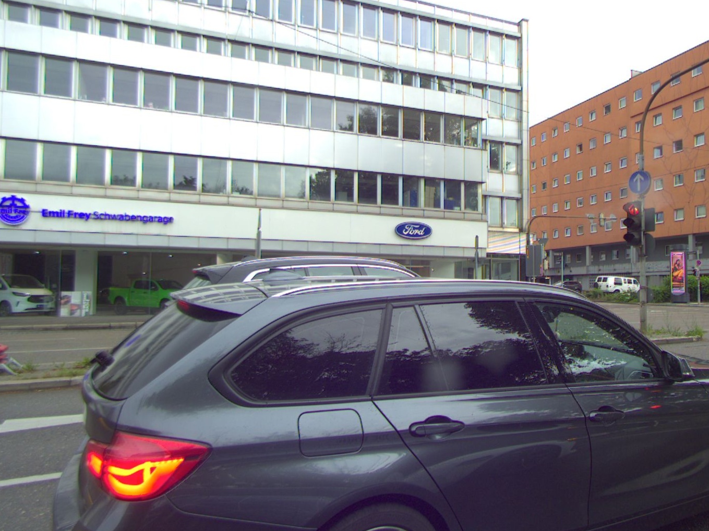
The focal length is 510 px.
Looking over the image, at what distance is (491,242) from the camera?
32.3m

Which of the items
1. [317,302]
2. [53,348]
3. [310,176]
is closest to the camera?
[317,302]

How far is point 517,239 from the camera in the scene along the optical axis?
32.9 m

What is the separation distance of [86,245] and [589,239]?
216 feet

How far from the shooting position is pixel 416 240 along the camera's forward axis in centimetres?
2714

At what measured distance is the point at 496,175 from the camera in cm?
3310

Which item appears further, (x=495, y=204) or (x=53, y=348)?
(x=495, y=204)

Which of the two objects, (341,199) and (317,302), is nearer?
(317,302)

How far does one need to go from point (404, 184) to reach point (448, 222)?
11.5ft

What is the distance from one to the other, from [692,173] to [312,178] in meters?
49.7

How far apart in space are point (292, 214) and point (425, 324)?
22470 mm

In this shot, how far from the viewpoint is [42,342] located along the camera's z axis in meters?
12.2

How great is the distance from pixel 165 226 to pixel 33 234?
4.96 m

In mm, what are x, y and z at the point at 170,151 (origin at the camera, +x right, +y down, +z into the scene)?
(-8223, -4961, 24091)

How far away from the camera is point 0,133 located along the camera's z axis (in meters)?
22.2

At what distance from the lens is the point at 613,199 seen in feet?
220

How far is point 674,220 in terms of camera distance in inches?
2282

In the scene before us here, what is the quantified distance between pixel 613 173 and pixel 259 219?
193 feet

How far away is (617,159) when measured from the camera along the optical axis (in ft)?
219

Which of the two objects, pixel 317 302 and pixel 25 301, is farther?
pixel 25 301

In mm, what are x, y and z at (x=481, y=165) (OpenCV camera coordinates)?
(7170, -5406, 28359)

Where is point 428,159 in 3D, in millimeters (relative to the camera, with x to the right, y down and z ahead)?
(4012, -5501, 27496)

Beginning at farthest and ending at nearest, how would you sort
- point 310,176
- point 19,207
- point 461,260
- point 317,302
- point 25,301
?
point 461,260 → point 310,176 → point 25,301 → point 19,207 → point 317,302
